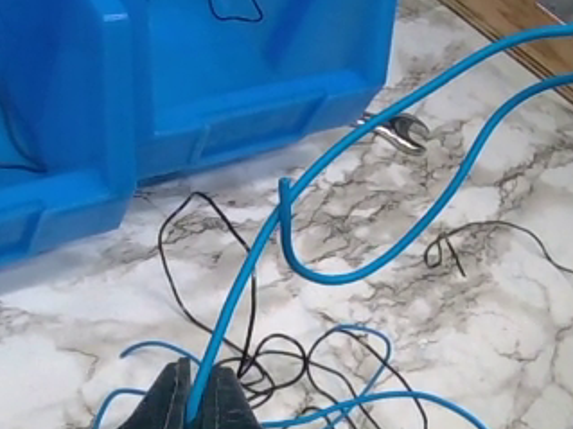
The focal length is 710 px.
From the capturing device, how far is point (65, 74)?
28.1 cm

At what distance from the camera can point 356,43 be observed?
37.1 centimetres

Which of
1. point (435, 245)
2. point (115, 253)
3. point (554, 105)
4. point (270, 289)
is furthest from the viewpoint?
point (554, 105)

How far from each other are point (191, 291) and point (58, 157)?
8.7cm

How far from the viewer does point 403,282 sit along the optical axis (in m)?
0.394

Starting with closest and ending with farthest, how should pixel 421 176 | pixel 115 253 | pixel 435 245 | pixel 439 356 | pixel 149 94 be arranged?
pixel 149 94
pixel 115 253
pixel 439 356
pixel 435 245
pixel 421 176

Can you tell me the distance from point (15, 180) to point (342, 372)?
18.1 cm

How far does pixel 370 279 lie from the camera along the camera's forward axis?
1.263ft

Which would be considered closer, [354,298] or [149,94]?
[149,94]

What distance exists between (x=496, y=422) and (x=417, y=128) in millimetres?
194

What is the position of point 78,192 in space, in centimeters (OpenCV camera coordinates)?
(-8.1, -0.8, 27.0)

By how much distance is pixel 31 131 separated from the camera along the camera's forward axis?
329 millimetres

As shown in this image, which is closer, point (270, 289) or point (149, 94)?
point (149, 94)

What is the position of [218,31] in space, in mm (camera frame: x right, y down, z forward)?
(-41, -107, 429)

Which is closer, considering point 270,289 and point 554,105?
point 270,289

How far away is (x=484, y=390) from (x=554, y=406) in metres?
0.047

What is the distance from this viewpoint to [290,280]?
0.362 meters

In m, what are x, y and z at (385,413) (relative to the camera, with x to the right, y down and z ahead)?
(0.048, 0.098, 0.342)

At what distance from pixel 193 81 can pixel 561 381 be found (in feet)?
0.882

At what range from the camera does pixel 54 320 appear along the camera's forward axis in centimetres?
29.5

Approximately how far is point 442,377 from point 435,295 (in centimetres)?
5.0

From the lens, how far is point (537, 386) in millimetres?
395

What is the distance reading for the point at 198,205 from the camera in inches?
14.31
